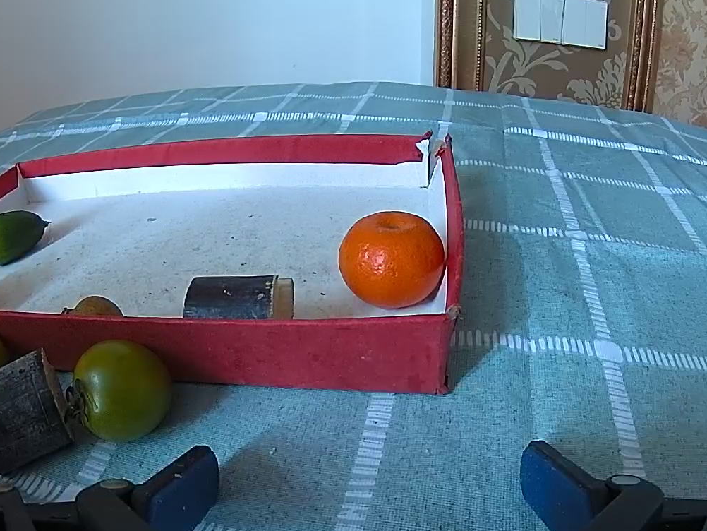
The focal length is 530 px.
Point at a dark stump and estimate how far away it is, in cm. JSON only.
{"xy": [20, 412], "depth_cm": 14.2}
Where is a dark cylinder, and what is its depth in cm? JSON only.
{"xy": [238, 299], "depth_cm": 17.7}
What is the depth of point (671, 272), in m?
0.257
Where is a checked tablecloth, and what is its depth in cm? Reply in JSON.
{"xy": [657, 366], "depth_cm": 19.8}
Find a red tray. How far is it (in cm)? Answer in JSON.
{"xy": [305, 344], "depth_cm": 17.2}
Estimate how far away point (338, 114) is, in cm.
47.8
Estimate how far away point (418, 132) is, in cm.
44.1
